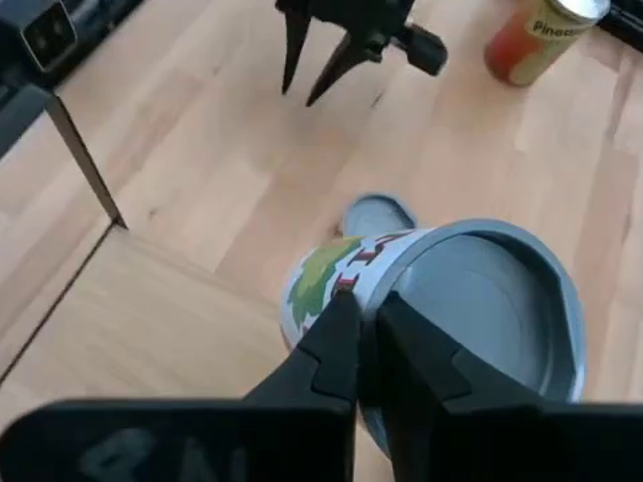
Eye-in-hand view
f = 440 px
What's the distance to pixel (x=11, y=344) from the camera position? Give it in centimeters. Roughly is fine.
Close to 28 centimeters.
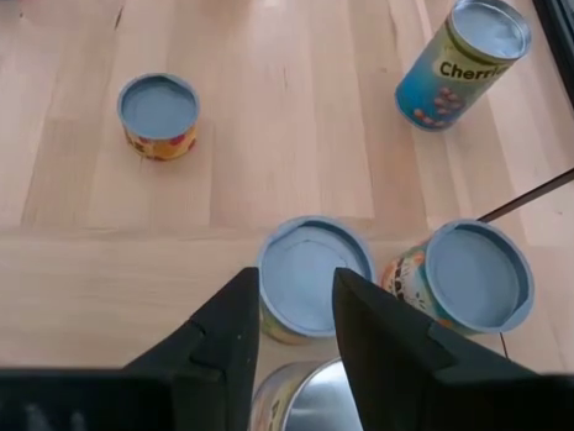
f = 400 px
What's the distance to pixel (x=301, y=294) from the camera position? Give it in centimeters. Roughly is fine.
Close to 20 centimeters.
